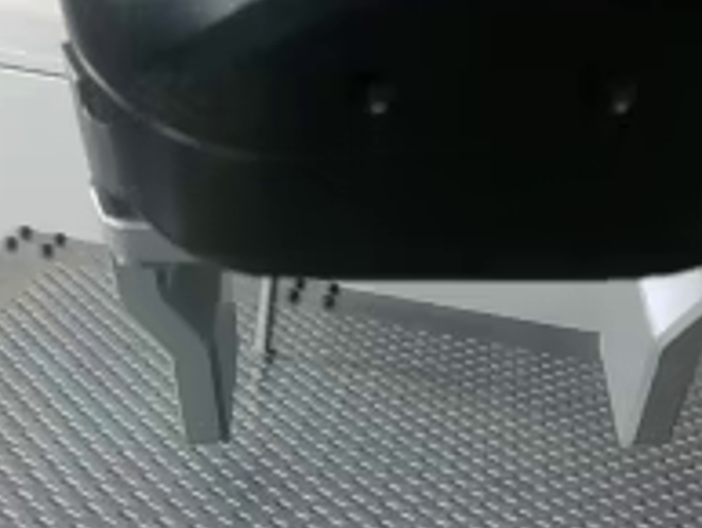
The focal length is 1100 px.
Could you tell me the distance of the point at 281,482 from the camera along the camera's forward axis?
65.1cm

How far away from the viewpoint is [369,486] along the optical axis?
65.9cm

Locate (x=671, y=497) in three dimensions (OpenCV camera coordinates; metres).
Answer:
(0.205, 0.149, 0.698)

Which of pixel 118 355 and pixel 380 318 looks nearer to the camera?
pixel 118 355

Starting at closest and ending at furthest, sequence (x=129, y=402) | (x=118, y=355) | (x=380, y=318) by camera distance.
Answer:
1. (x=129, y=402)
2. (x=118, y=355)
3. (x=380, y=318)

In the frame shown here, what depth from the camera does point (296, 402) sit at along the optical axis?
745mm

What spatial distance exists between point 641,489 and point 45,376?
398mm

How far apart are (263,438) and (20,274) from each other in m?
0.29

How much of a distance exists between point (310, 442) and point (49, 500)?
0.17 meters

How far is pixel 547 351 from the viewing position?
2.898 feet

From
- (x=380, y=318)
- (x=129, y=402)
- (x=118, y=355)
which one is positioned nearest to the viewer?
(x=129, y=402)

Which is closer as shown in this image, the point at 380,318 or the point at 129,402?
the point at 129,402

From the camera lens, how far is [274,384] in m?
0.77

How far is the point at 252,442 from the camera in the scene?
689 mm

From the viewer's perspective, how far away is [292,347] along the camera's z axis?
0.82m

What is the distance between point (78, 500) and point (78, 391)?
0.413 feet

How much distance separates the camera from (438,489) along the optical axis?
0.67 meters

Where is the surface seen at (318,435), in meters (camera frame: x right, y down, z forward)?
(-0.021, 0.111, 0.710)

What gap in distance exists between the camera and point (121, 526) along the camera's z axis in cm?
58.8

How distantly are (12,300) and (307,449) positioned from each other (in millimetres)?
284

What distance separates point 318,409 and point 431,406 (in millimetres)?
83

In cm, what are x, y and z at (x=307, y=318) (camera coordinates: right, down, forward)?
(-3.5, 4.3, 87.5)
